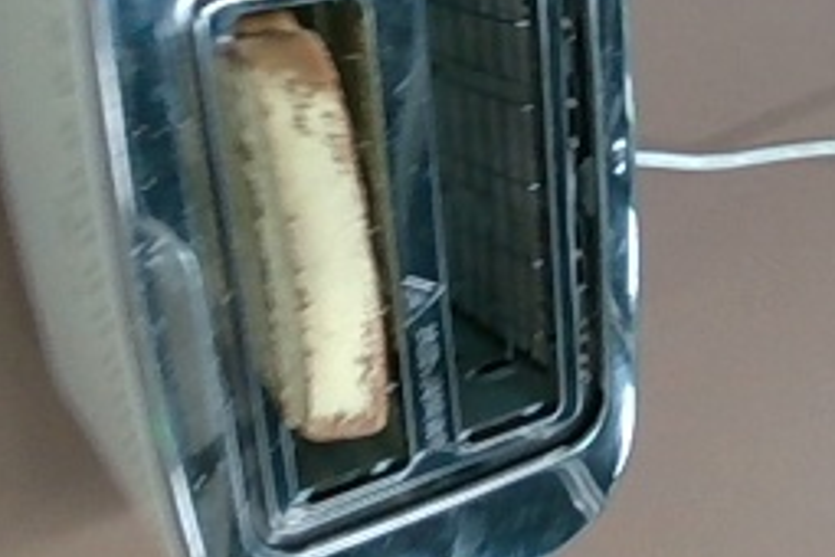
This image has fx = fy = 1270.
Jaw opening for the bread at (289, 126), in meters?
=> Around 0.032 m
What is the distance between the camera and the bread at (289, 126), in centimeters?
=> Around 30.2 cm
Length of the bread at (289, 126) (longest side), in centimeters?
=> Around 10.6 cm
